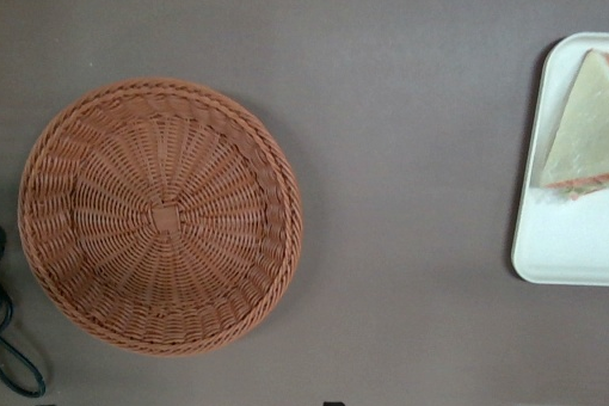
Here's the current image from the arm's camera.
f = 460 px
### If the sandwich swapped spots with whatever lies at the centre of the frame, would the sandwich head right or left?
left

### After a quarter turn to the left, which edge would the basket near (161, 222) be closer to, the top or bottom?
bottom

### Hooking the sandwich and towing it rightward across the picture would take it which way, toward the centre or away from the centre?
away from the centre

